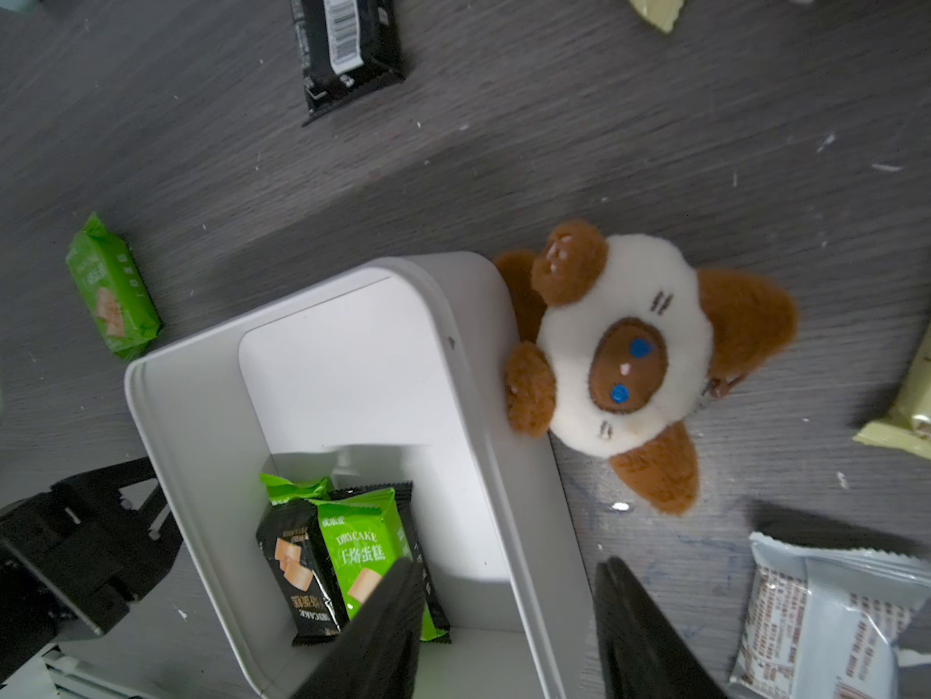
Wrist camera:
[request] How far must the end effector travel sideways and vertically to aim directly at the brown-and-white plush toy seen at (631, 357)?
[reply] Right: 33 mm and up: 32 mm.
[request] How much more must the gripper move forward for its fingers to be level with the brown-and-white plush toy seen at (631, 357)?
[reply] Approximately 46 mm.
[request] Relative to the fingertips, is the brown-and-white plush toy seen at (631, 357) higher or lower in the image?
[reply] Higher.
